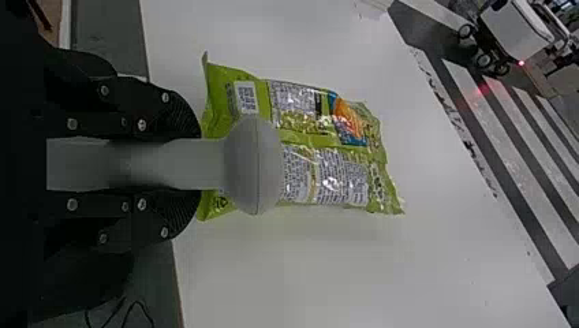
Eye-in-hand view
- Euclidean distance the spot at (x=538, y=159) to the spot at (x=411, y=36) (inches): 79.3
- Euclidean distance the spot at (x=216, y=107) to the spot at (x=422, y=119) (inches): 17.5
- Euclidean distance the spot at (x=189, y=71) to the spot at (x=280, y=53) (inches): 6.2
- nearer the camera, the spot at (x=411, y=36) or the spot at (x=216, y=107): spot at (x=216, y=107)
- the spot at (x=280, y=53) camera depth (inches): 17.4
